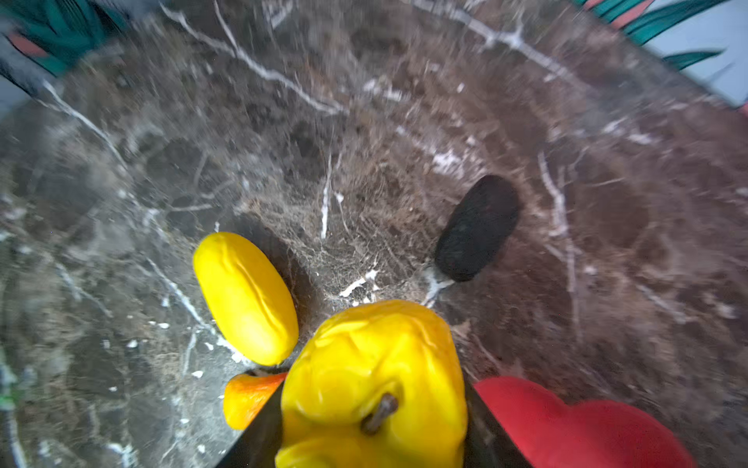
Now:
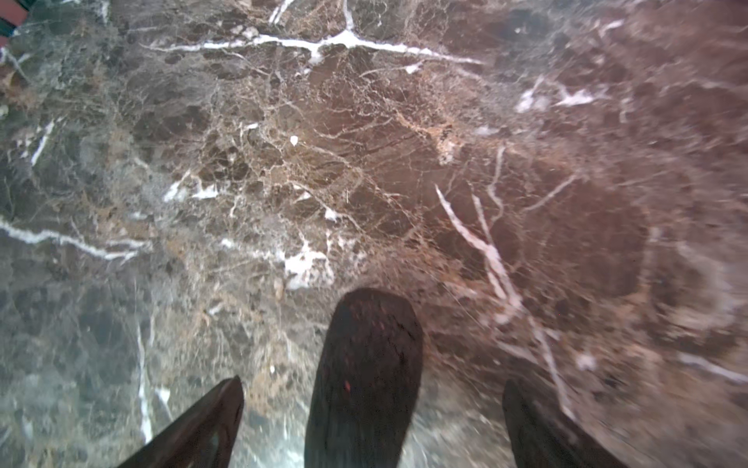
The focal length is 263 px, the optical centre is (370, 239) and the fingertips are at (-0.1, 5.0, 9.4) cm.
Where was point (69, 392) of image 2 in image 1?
[277, 174]
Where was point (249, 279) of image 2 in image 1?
[409, 156]
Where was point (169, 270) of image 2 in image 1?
[358, 131]
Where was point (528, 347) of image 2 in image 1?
[562, 252]
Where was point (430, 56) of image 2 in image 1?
[562, 76]
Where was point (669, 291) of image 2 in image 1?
[647, 254]
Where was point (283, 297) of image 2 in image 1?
[427, 174]
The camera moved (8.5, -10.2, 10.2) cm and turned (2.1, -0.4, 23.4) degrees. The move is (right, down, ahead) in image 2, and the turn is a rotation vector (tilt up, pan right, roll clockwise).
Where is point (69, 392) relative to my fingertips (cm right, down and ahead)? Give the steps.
Match in image 1: (277, 174)
Lens distortion: small
Without the rotation = (277, 174) rotated by (-2.1, 0.4, -23.4) degrees = (263, 225)
Disparity in x = 263 - 69 = 194 px
Pixels from centre = 263 - 370 = -107 px
Depth = (focal length * move right - pixels from centre * move ahead) / disparity = (263 * 8.5 - (-107) * 10.2) / 194 = (2235.5 - (-1091.4)) / 194 = 3326.9 / 194 = 17.1 cm
Right of the camera: about -19.7 cm
Down from the camera: about 9.2 cm
From the fingertips = (right, down, depth) - fingertips = (-19.7, 9.2, 17.1) - (-0.1, 5.0, 9.4) = (-19.6, 4.2, 7.7) cm
Would the fingertips close on that exact spot? no
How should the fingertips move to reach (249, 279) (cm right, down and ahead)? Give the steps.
Match in image 1: (409, 156)
Lens distortion: small
Without the rotation = (409, 156) rotated by (-2.1, 0.4, -23.4) degrees = (377, 157)
Disparity in x = 377 - 249 = 128 px
Pixels from centre = 377 - 370 = 7 px
Depth = (focal length * move right - pixels from centre * move ahead) / disparity = (263 * 8.5 - 7 * 10.2) / 128 = (2235.5 - 71.4) / 128 = 2164.1 / 128 = 16.9 cm
Right of the camera: about -7.8 cm
Down from the camera: about 2.4 cm
From the fingertips = (right, down, depth) - fingertips = (-7.8, 2.4, 16.9) - (-0.1, 5.0, 9.4) = (-7.7, -2.6, 7.5) cm
Would the fingertips close on that exact spot? no
